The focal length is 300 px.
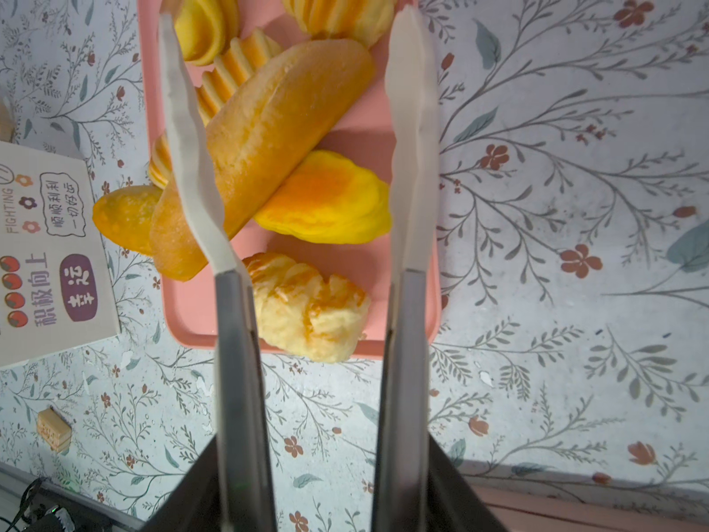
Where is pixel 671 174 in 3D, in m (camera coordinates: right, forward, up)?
(0.166, 0.174, 0.046)

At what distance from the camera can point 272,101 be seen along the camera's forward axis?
16.2cm

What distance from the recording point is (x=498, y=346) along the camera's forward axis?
0.673 feet

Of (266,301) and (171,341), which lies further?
(171,341)

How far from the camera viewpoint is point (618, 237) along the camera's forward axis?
18.3 cm

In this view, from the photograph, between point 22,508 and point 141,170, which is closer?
point 141,170

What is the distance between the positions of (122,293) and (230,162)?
27.3 centimetres

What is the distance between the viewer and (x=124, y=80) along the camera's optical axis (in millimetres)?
308

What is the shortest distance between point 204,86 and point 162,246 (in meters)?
0.122

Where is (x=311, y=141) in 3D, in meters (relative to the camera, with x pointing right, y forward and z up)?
(-0.028, 0.181, 0.072)

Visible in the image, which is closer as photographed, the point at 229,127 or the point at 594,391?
the point at 229,127

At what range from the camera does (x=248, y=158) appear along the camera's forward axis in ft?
0.548

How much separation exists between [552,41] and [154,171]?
0.288 metres

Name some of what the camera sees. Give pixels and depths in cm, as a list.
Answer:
- loaf [260, 152]: 16.7 cm

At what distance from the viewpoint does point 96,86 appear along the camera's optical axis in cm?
32.5

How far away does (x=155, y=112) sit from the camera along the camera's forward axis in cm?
28.5

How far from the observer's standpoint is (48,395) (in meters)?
0.400

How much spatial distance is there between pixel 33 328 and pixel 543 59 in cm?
46.6
